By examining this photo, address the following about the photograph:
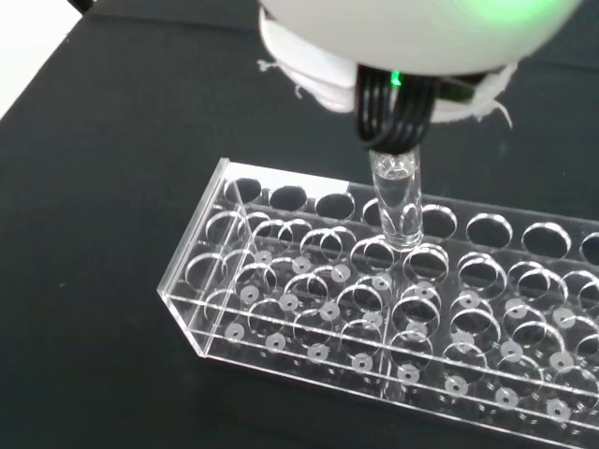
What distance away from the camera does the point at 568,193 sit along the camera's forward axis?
1.176ft

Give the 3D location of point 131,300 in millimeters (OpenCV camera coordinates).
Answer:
(-101, 45, 340)

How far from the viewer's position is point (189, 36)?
1.585 feet

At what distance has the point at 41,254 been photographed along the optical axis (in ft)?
1.199

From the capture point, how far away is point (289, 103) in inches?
16.79

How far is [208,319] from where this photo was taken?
32.3 centimetres

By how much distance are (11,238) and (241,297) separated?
16.4cm

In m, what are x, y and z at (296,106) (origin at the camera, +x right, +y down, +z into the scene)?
(-0.005, -0.089, 0.425)

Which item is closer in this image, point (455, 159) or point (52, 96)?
point (455, 159)

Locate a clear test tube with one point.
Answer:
(398, 200)

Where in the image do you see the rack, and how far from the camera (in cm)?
(393, 310), 31.7 cm

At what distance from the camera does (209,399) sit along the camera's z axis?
0.302m

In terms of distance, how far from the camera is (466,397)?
0.289m

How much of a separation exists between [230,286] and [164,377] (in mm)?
62

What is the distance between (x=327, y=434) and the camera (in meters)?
0.287

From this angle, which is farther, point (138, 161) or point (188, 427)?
point (138, 161)

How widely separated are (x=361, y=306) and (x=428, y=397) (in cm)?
5.9

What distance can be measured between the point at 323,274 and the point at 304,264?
1.3cm

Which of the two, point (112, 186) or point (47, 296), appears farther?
point (112, 186)
